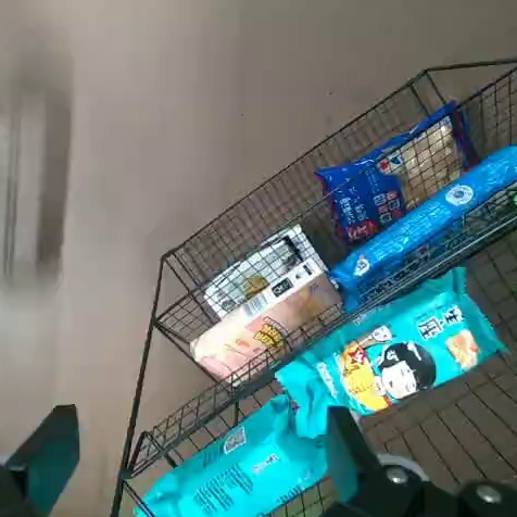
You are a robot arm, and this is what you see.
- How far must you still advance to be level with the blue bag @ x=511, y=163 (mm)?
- 230mm
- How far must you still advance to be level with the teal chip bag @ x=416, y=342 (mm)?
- 70mm
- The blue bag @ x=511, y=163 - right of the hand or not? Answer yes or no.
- yes
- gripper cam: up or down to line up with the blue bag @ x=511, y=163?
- up
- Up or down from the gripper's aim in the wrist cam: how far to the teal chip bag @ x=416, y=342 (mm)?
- up: 4mm
